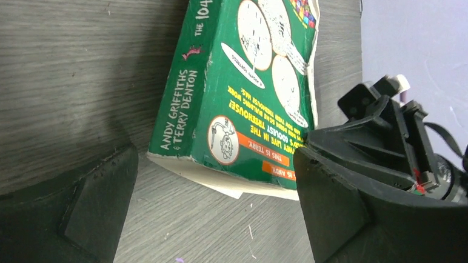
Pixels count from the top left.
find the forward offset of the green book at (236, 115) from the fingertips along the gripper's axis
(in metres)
0.008 metres
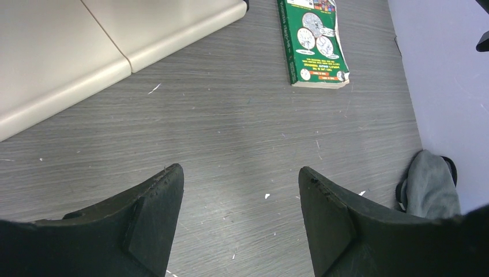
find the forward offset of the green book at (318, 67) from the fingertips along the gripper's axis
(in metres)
0.339 metres
